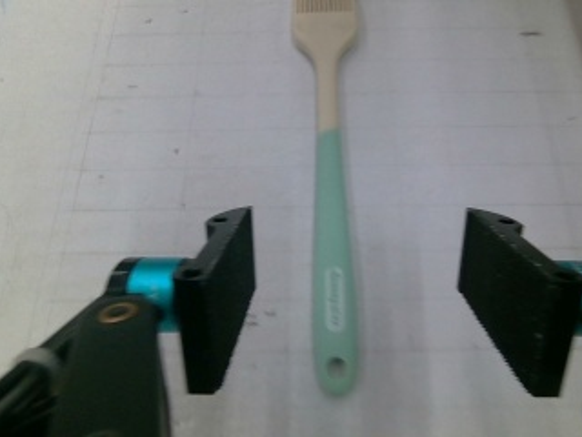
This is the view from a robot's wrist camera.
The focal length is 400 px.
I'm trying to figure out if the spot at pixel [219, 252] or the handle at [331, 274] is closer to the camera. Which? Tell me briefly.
It's the spot at pixel [219, 252].

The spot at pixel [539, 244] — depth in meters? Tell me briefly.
Approximately 0.156 m.

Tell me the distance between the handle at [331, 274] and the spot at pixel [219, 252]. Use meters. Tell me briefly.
It comes to 0.080 m.

